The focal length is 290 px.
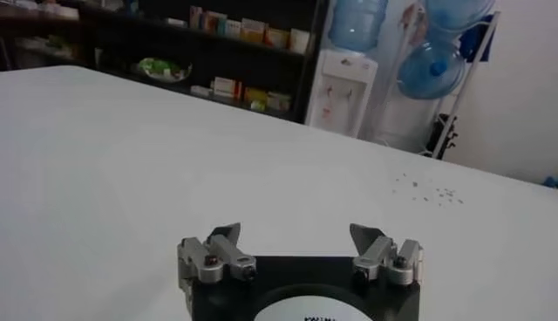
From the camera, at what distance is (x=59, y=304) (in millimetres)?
203

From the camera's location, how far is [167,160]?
1.338 feet

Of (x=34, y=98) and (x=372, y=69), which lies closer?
(x=34, y=98)

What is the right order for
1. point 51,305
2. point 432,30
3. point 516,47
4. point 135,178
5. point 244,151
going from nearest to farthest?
point 51,305, point 135,178, point 244,151, point 432,30, point 516,47

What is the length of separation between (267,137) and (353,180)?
18.5cm

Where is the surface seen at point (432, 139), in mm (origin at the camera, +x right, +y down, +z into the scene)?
(910, -137, 1727)

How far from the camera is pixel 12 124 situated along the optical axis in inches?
16.63

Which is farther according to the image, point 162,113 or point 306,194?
point 162,113

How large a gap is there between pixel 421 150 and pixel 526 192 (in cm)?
142.6

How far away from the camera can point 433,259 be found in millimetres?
317

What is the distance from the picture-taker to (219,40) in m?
1.881

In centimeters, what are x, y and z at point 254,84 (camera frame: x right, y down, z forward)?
(-19.1, -52.5, 193.4)

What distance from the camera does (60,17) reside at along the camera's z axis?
1.591 metres

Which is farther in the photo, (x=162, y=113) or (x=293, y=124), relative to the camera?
(x=293, y=124)

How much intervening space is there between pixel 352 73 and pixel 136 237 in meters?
1.358

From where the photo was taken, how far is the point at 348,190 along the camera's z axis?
0.421 m

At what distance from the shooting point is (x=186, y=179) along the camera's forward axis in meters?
0.373

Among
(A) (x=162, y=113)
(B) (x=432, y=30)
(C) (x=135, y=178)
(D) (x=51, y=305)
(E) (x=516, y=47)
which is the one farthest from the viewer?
(E) (x=516, y=47)

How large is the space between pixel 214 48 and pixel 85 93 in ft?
4.796

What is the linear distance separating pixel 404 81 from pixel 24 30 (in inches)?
107.22

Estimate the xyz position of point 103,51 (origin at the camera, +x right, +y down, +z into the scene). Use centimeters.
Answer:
(-127.9, -78.4, 202.1)

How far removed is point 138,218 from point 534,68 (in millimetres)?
2070

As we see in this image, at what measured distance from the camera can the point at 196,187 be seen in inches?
14.22
